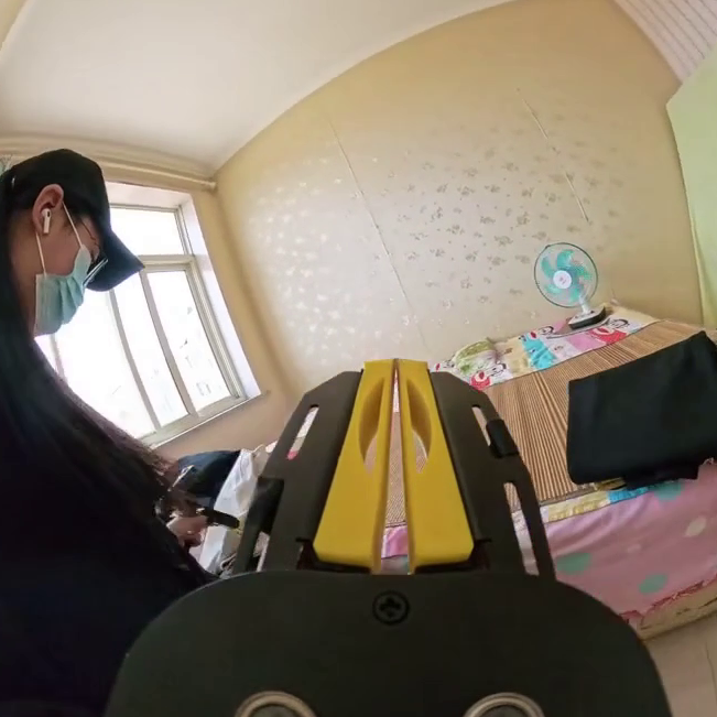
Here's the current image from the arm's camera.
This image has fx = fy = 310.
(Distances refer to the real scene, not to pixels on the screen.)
From the point at column 554, row 155 to the point at column 187, row 237 it is three hundred thirty-eight centimetres.
Seen from the camera, the point at column 355, row 349 lies at a depth of two hundred sixty-eight centimetres.
The image puts the point at column 184, row 345 at a depth of two hundred fifty-four centimetres.
The image puts the point at column 413, row 195 at a depth of two hundred twenty centimetres.
From where the picture was taken, the point at column 554, row 155 is about one hundred sixty-nine centimetres away.
The distance from the camera to the point at column 344, row 314 is two hundred sixty-five centimetres.
Looking through the camera, the point at column 384, row 182 is about two hundred twenty-six centimetres away.
From where the picture was taken, the point at column 187, row 237 is about two hundred eighty-one centimetres away.
